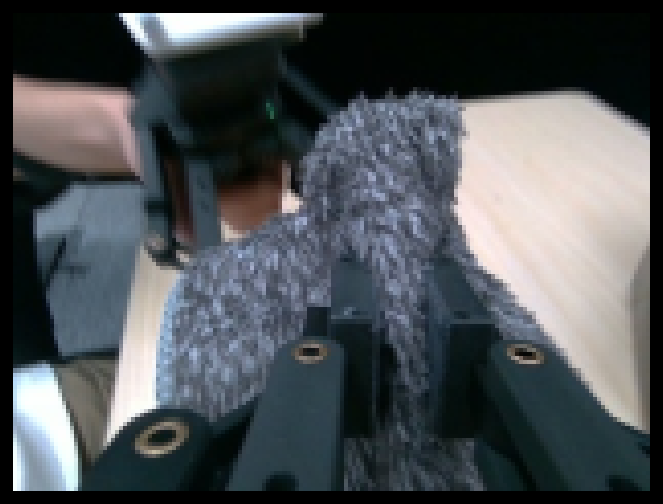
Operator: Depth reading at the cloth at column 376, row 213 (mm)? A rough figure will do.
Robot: 92
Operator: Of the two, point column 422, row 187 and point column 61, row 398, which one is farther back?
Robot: point column 61, row 398
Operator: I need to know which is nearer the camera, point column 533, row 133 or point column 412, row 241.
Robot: point column 412, row 241
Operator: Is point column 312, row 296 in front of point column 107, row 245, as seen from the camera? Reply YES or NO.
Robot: YES
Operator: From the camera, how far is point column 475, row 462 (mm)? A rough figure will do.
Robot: 79
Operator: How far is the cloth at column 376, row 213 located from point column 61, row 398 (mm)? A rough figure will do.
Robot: 364
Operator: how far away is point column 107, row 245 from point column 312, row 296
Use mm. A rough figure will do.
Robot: 1518
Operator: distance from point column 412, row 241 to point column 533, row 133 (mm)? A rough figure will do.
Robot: 522
